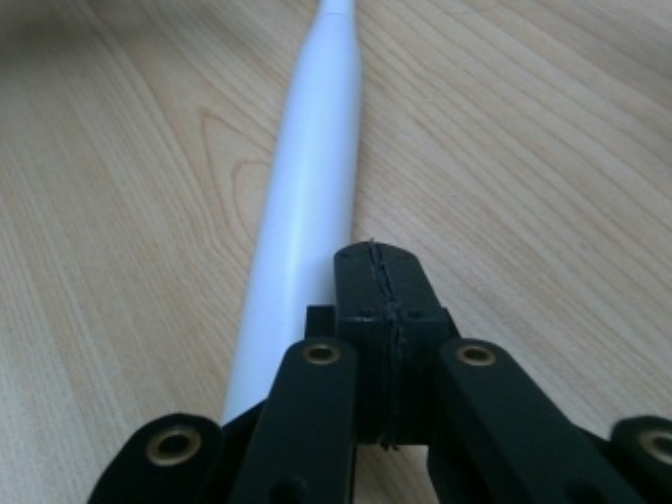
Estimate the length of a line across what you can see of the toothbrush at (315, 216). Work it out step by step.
Real size ~ 2.4 cm
Opposite edges: (266, 206), (350, 223)
Size in the image = sqrt((350 - 266)**2 + (223 - 206)**2) = 86 px
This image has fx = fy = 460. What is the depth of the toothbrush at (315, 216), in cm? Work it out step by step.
Depth = focal length * real size / size in the image = 460 * 2.4 / 86 = 12.8 cm
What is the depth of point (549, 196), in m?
0.136
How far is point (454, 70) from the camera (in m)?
0.164
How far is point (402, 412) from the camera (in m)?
0.076
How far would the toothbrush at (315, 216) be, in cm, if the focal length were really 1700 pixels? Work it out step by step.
Depth = focal length * real size / size in the image = 1700 * 2.4 / 86 = 47.4 cm
